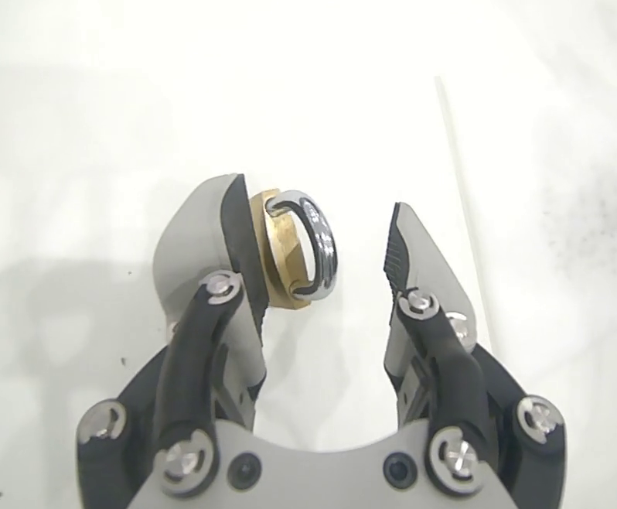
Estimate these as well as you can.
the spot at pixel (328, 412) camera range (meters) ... 0.173
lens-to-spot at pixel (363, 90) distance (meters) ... 0.190
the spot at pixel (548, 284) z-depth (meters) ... 0.239
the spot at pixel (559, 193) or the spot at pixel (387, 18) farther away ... spot at pixel (559, 193)
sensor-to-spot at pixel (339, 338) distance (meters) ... 0.176
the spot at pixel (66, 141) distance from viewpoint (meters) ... 0.136
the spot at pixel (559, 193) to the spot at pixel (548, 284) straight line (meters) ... 0.069
